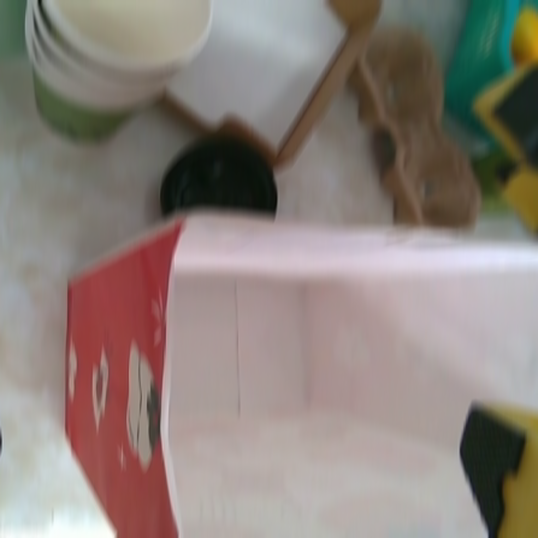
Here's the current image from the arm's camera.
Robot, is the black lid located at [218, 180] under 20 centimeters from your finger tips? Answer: No
